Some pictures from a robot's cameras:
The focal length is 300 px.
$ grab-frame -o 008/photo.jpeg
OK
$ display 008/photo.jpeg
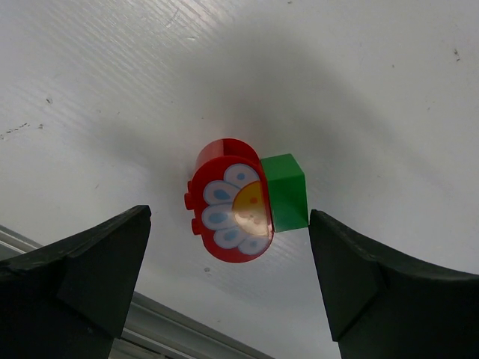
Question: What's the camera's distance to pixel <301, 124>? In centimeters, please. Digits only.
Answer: 16.5

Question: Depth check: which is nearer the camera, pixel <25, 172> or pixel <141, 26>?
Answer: pixel <141, 26>

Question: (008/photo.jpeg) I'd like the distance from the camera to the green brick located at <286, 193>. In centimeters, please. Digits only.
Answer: 14.6

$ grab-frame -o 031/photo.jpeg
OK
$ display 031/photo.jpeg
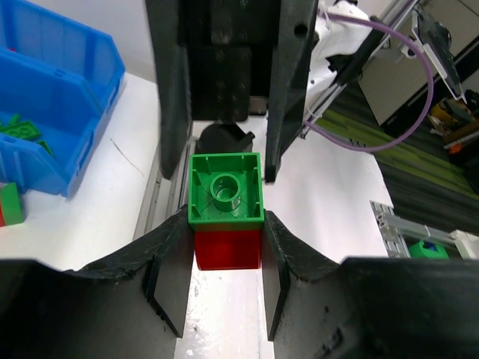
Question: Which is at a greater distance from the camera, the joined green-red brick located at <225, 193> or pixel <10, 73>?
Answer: pixel <10, 73>

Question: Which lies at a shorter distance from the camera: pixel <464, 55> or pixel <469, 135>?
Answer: pixel <464, 55>

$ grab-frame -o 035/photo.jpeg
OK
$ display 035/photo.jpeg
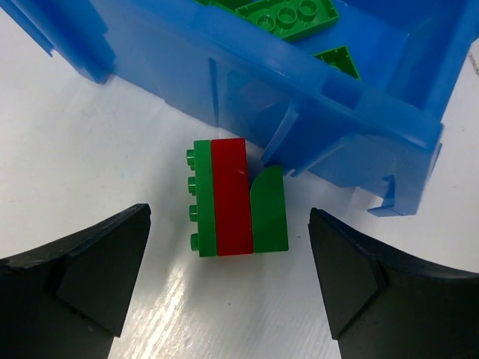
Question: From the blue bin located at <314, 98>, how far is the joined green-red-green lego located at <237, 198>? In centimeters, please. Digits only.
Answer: 8.4

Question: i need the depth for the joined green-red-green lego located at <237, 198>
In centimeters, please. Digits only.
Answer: 15.9

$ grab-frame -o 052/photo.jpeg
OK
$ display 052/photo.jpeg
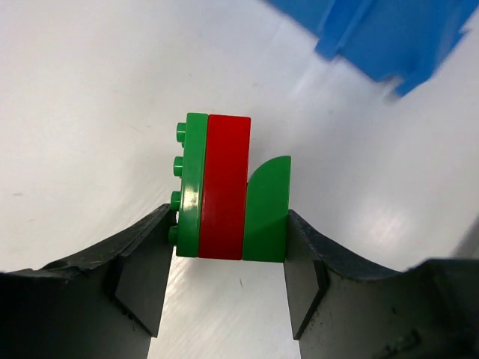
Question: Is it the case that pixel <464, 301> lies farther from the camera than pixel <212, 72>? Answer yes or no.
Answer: No

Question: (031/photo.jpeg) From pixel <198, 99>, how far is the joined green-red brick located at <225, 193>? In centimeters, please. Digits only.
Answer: 8.8

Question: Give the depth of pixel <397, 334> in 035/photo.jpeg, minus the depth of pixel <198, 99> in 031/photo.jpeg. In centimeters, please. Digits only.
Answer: -13.1

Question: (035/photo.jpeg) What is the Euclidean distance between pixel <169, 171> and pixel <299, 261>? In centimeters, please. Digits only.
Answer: 10.2

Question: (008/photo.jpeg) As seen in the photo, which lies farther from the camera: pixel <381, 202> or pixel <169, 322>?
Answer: pixel <169, 322>

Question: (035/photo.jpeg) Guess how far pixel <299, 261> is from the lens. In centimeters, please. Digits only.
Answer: 18.7

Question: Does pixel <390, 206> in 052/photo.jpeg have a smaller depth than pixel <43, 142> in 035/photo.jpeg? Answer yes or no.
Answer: No

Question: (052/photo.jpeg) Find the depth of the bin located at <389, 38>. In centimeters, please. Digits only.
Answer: 18.2

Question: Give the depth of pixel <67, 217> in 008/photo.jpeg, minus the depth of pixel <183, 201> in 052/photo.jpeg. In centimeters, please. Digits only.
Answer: 4.7

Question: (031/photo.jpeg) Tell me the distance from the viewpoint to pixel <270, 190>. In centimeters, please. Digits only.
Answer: 65.4

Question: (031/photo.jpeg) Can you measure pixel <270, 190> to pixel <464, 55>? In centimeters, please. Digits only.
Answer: 309.2

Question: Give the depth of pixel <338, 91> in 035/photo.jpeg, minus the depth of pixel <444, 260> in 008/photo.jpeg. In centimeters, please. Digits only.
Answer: -12.6

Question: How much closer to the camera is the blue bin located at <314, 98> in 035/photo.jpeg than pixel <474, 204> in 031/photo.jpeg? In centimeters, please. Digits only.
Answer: 314.0

